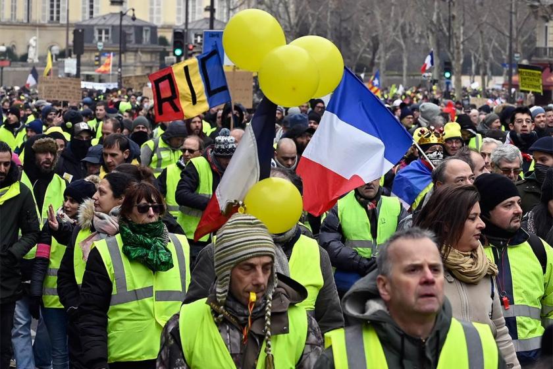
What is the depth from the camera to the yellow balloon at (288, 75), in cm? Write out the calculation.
Opposite edges: (288, 44), (288, 107)
Actual size parallel to the image plane ≈ 29.5 cm
Size in pixels = 107 - 44 = 63 px
Focal length ≈ 1760 px
Distance = focal length · actual size / size in pixels = 1760 · 29.5 / 63 = 824.1 cm
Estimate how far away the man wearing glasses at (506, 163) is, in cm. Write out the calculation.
Opposite edges: (512, 144), (513, 182)
Actual size parallel to the image plane ≈ 27.8 cm
Size in pixels = √((513 - 512)² + (182 - 144)²) = 38 px
Distance = focal length · actual size / size in pixels = 1760 · 27.8 / 38 = 1287.6 cm
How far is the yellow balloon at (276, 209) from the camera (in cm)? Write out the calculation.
Opposite edges: (252, 185), (298, 221)
Actual size parallel to the image plane ≈ 26.2 cm
Size in pixels = √((298 - 252)² + (221 - 185)²) = 58 px
Distance = focal length · actual size / size in pixels = 1760 · 26.2 / 58 = 795.0 cm
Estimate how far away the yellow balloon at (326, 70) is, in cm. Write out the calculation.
Opposite edges: (305, 35), (329, 94)
Actual size parallel to the image plane ≈ 32.2 cm
Size in pixels = √((329 - 305)² + (94 - 35)²) = 64 px
Distance = focal length · actual size / size in pixels = 1760 · 32.2 / 64 = 885.5 cm
